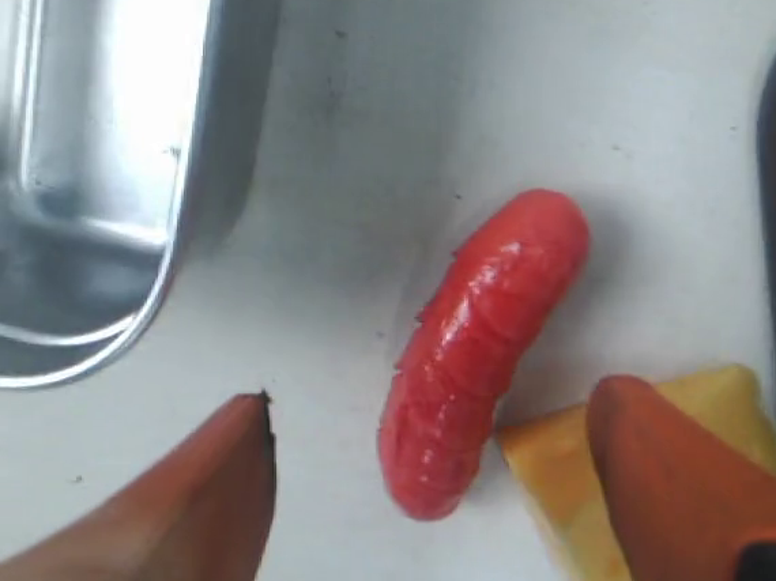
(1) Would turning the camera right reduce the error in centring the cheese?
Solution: yes
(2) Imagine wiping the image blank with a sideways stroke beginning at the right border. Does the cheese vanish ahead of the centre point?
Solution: yes
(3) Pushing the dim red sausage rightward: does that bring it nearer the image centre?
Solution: no
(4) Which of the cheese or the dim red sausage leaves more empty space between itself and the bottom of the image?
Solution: the dim red sausage
